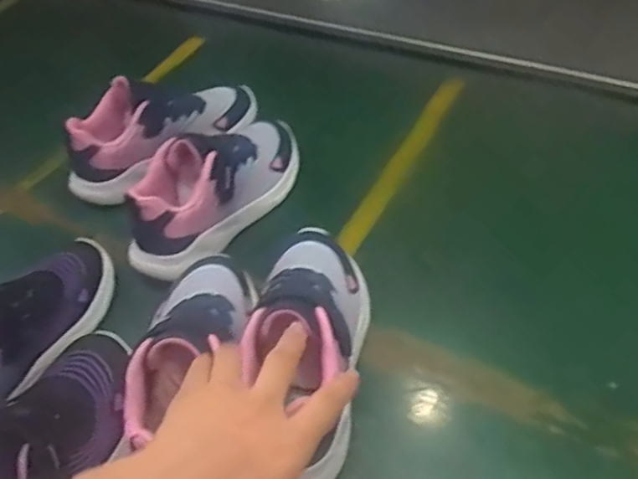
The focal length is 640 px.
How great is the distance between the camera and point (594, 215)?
722mm

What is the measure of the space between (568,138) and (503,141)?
0.07 metres

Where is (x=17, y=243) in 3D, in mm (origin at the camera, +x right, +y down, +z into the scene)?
(-302, 4, 636)

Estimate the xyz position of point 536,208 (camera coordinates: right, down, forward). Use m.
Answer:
(0.249, -0.035, 0.728)

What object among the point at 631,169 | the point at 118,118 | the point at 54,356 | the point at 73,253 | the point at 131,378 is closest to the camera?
the point at 131,378

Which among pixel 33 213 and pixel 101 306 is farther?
pixel 33 213

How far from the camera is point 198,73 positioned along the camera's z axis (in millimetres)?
840

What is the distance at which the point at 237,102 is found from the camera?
0.69m

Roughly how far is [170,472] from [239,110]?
0.47 m

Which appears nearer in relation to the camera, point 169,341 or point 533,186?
point 169,341

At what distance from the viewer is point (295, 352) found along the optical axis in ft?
1.27

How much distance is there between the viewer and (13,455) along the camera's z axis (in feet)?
1.22

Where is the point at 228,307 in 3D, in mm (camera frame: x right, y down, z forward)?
(-68, 52, 482)

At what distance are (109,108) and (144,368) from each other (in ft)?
1.07

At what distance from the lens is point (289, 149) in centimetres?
63.4

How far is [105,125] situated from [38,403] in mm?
317

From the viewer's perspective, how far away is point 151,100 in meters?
0.63

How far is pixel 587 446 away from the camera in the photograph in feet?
1.44

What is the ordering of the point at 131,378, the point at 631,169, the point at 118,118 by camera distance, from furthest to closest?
the point at 631,169
the point at 118,118
the point at 131,378

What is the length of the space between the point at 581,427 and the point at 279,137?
0.38 meters

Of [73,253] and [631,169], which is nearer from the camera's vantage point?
[73,253]

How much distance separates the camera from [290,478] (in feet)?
1.05

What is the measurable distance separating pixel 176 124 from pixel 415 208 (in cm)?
27.4
